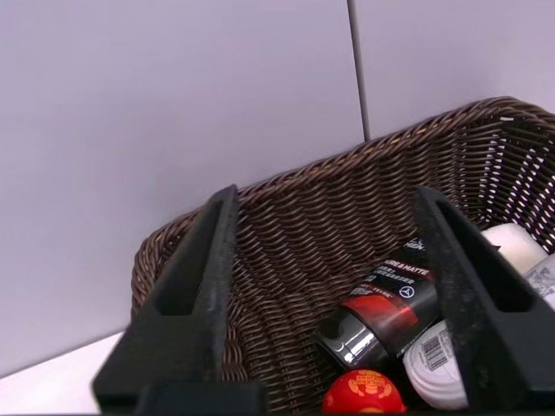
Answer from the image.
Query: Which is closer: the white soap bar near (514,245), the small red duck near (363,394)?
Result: The small red duck.
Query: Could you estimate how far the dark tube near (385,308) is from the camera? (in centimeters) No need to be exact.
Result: Approximately 23 centimeters.
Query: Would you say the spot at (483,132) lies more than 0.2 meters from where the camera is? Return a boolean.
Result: True
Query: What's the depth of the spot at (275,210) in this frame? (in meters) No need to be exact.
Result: Approximately 0.27 meters.
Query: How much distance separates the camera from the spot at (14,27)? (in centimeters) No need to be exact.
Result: Approximately 18 centimeters.
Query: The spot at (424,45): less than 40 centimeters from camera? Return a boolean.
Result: True
